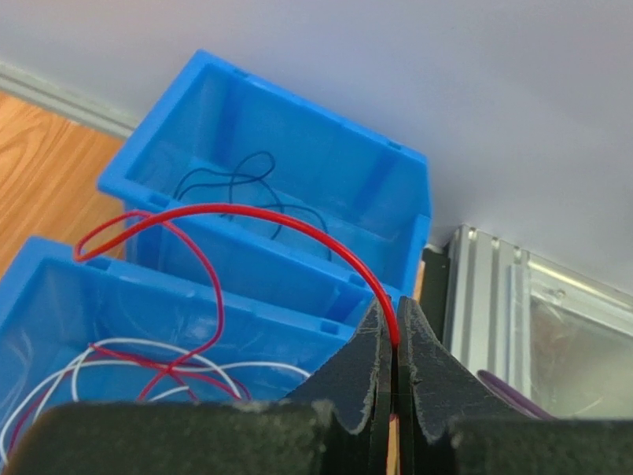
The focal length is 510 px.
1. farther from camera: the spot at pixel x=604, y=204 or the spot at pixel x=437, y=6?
the spot at pixel x=604, y=204
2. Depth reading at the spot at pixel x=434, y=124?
46.7 cm
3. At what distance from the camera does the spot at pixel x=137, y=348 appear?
37.7 cm
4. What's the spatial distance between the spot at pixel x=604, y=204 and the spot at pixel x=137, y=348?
44.6 cm
